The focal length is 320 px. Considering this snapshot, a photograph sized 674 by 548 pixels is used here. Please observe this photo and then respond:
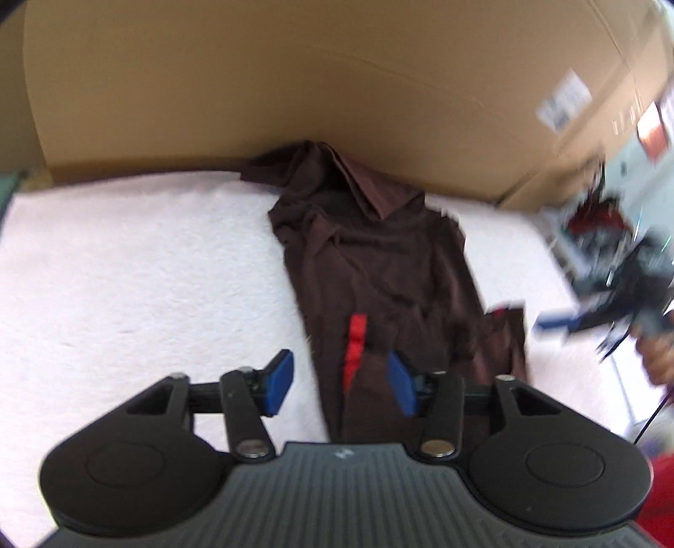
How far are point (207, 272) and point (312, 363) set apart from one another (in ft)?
0.382

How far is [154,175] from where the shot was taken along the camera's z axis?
0.898 ft

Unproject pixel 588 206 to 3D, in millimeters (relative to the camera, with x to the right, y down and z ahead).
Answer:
(524, -163, 515)

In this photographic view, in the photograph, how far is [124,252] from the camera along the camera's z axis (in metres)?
0.223

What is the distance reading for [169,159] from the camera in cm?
27.1

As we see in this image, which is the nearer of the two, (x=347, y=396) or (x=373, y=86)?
(x=347, y=396)

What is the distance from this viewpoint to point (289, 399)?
0.217 m

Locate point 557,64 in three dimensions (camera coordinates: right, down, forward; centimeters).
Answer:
(25.1, -25.9, 24.0)

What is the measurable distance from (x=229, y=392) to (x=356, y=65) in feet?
0.897

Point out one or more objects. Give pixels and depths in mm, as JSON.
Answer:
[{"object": "cardboard box", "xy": [295, 84], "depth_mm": 239}, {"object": "dark brown garment", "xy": [371, 270], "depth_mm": 305}, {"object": "white fleecy cover", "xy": [139, 274], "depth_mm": 221}]

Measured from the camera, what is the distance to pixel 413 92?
0.890 ft

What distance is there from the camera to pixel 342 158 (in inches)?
12.23

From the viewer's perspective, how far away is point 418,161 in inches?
14.86

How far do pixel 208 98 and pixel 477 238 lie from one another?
390 millimetres

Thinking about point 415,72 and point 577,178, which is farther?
point 577,178

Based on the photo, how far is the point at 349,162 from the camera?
318 millimetres

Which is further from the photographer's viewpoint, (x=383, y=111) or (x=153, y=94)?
(x=383, y=111)

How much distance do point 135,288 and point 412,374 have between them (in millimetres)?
225
